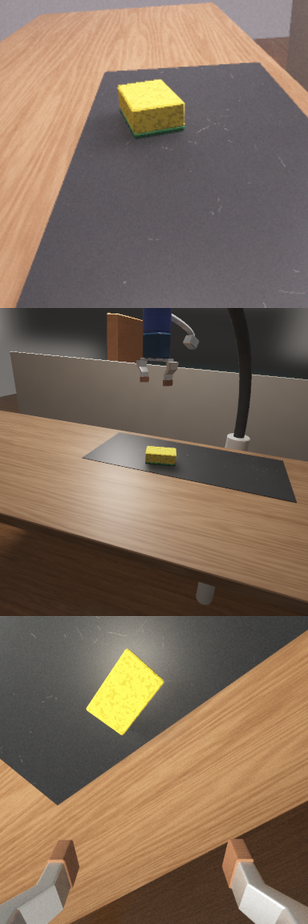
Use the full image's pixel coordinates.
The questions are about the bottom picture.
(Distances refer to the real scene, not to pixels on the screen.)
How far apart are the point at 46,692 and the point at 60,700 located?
0.020 metres

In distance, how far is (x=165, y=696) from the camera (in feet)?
1.070

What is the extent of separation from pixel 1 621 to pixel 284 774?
503mm

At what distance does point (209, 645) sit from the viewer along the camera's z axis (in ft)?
0.979

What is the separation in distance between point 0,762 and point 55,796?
105 millimetres

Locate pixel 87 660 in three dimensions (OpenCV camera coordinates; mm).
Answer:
(-92, -151, 295)

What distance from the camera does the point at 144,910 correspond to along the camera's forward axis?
226.6cm

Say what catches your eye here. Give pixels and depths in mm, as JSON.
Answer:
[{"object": "sponge", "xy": [125, 692], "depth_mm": 284}]

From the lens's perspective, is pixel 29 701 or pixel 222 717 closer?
pixel 29 701

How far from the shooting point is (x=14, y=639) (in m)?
0.277

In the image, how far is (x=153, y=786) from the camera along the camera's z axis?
0.406 meters

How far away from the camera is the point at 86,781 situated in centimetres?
38.7

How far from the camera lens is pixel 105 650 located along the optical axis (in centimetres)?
29.1

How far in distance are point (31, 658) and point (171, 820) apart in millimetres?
363

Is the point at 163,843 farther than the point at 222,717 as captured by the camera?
Yes

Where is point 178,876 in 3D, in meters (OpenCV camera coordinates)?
(0.227, 0.997, 2.028)

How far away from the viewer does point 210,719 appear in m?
0.352

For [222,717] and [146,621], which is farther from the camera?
[222,717]
